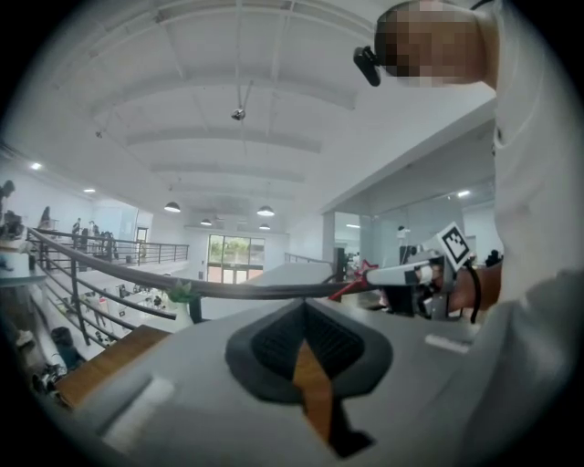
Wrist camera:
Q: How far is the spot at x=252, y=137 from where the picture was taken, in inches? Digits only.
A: 110.5
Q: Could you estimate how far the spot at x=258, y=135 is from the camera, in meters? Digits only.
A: 2.837
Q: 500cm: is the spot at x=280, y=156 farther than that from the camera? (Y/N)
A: N
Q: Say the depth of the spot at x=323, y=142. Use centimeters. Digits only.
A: 306.3
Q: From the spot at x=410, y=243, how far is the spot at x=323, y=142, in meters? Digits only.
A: 3.279
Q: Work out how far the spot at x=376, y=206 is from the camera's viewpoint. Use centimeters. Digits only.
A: 384.1
